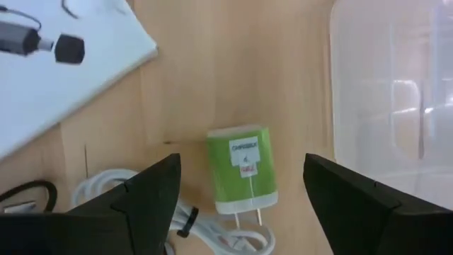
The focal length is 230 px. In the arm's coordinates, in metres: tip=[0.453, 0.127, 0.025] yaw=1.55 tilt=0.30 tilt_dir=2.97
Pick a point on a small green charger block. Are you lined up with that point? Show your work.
Small green charger block: pixel (241, 170)
Where the gripper would land: (244, 161)
Gap right in the image ≈ -0.002 m
Gap up in the image ≈ -0.004 m
Image right, in the arm's axes = (cos(yaw), sin(yaw)) = (cos(1.55), sin(1.55)) = (0.021, 1.000)
Image up, in the arm's axes = (-sin(yaw), cos(yaw)) = (-1.000, 0.021)
Move = gap right · image right + gap up · image up = -0.002 · (0.021, 1.000) + (-0.004) · (-1.000, 0.021) = (0.004, -0.002) m
Goal = tip + move = (0.453, 0.127) + (0.004, -0.002) = (0.457, 0.125) m
Distance to move = √(0.004² + (-0.002)²) = 0.004 m
Lined up (within 0.02 m)? 0.004 < 0.02, so yes
